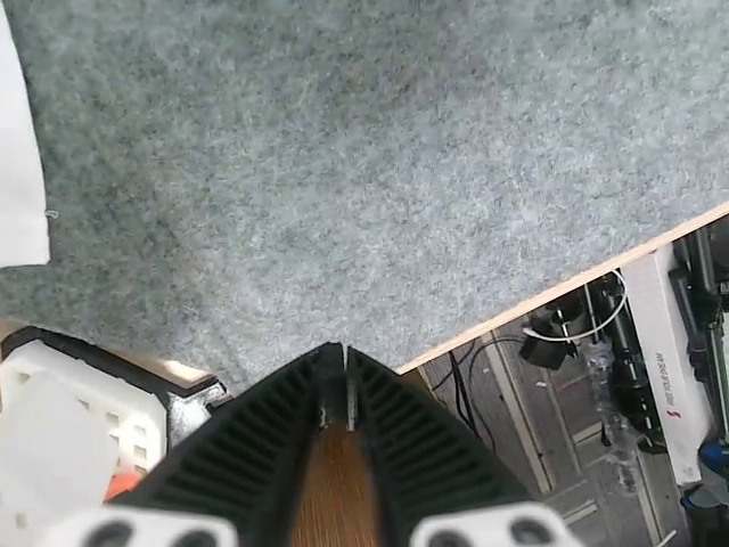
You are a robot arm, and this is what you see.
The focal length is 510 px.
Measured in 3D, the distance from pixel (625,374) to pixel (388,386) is 135.5 centimetres.
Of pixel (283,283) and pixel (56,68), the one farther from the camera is pixel (283,283).
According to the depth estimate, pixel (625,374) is 129.4 centimetres from the camera.
